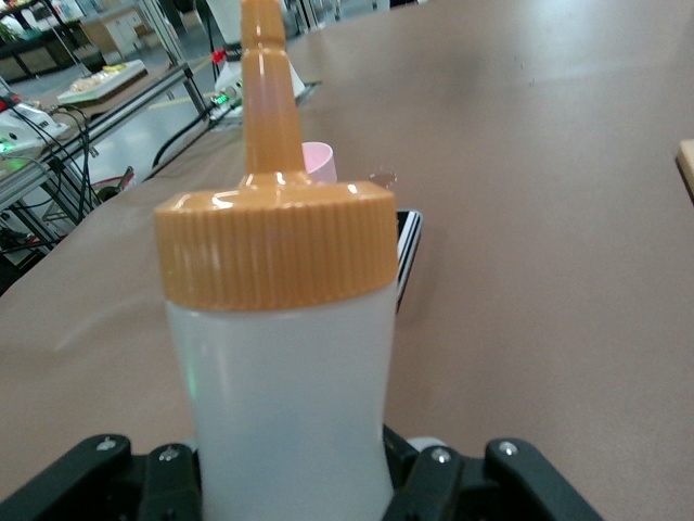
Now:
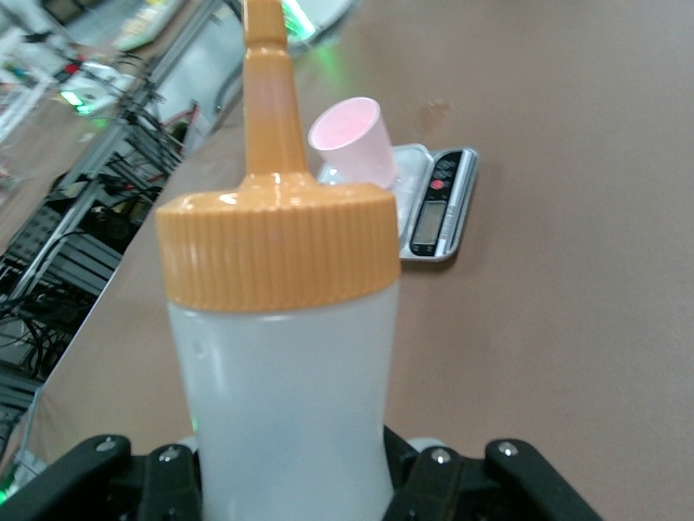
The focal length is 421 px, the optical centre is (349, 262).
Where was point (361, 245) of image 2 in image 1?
moved
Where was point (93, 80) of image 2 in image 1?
[22, 122]
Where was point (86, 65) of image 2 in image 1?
[18, 106]
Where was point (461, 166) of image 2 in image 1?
[407, 224]
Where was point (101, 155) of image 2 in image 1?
[9, 196]
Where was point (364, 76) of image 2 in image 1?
hidden
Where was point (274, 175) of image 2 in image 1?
moved
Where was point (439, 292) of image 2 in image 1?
hidden
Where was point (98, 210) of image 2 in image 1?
out of view
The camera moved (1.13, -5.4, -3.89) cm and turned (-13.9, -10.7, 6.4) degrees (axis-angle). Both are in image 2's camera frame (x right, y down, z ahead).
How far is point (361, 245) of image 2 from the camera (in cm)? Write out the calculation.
In image 1: it moved, so can't triangulate
Depth ≈ 8.9 cm
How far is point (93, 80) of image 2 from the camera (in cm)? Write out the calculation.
In image 1: (22, 122)
Lens distortion: small
Corrected for the turn = (22, 122) rotated by (13.9, 10.7, -6.4) degrees = (91, 57)
Disparity in y = 57 − 80 = -23 px
Pixels from centre = 57 − 262 = -205 px
Depth = (focal length × move down − pixels from centre × move ahead) / disparity = (421 × (-5.4) − (-205) × (-3.89)) / (-23) = (-2273.4 − 797.45) / (-23) = -3070.85 / (-23) = 133.5 cm
